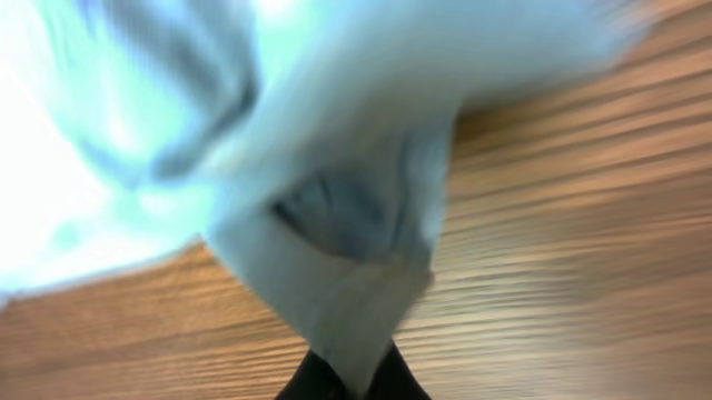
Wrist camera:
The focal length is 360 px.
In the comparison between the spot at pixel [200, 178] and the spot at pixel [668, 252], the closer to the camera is the spot at pixel [668, 252].
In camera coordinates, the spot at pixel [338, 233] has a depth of 14 cm.
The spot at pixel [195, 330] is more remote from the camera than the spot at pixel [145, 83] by 4 cm.
